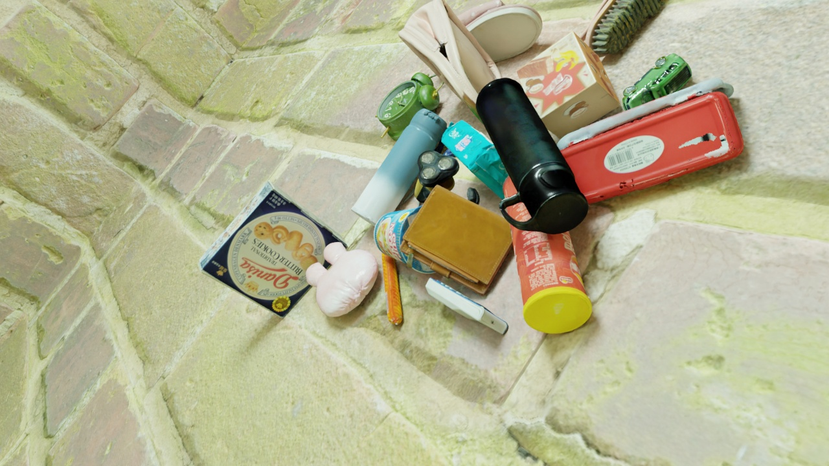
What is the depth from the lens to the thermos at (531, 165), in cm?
71.8
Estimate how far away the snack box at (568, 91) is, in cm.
80.9
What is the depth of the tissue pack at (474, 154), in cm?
85.8
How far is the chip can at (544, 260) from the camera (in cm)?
70.0
